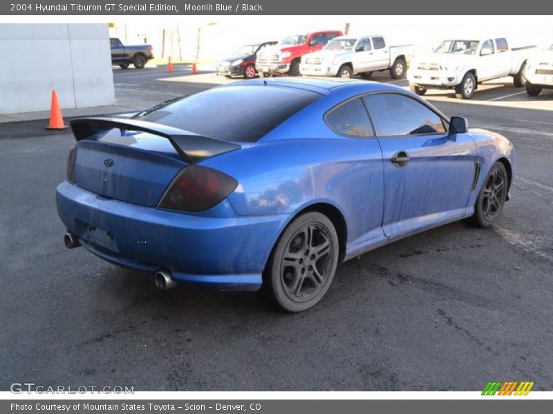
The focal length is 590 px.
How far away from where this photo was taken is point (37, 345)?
11.4 feet

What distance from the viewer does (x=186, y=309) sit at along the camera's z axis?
158 inches

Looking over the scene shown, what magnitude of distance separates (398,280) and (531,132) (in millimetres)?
8984

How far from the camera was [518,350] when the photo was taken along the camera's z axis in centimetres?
354

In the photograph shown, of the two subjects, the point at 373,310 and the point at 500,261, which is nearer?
the point at 373,310

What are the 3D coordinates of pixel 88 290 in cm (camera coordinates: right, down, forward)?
(-137, 61, 427)

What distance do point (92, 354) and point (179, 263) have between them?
72 cm

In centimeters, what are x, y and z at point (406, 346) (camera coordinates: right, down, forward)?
(79, 84, 356)

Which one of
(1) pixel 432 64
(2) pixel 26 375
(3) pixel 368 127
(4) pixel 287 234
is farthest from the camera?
(1) pixel 432 64

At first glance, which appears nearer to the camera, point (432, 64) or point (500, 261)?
point (500, 261)

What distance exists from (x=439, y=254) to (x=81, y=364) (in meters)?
3.16

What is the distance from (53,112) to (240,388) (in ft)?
33.2

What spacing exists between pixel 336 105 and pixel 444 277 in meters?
1.60

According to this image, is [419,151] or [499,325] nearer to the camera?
[499,325]

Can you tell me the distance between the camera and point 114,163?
12.5 feet

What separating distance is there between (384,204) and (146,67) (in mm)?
34061

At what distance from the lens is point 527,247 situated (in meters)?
5.39

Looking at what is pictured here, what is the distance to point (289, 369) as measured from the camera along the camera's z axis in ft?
10.8

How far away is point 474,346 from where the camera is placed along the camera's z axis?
3576mm

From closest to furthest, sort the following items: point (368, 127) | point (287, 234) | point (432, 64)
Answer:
point (287, 234) → point (368, 127) → point (432, 64)

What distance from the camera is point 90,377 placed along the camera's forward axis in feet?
10.4

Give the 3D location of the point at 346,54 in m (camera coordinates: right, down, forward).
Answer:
(2.57, -5.59, 21.61)

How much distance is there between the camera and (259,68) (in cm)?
2461
